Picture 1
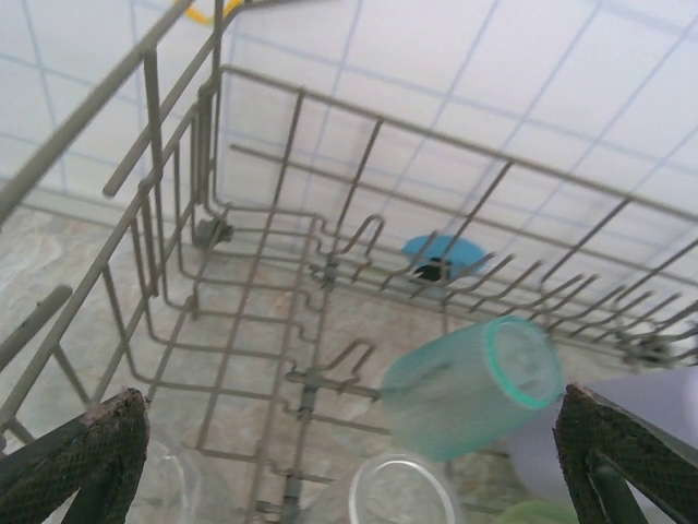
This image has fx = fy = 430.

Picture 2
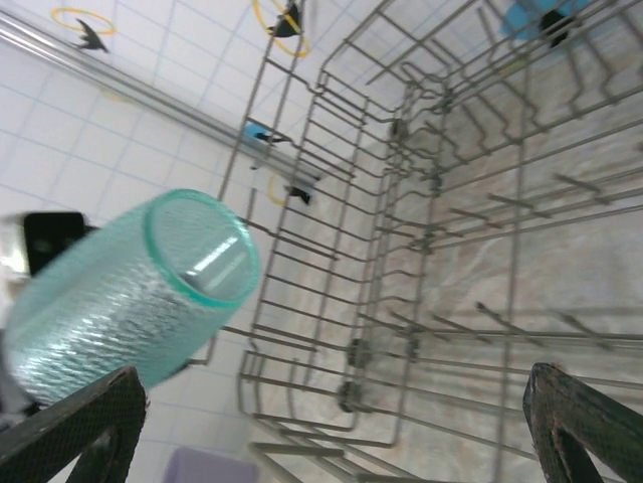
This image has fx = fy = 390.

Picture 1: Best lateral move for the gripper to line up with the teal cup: right.
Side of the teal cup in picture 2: left.
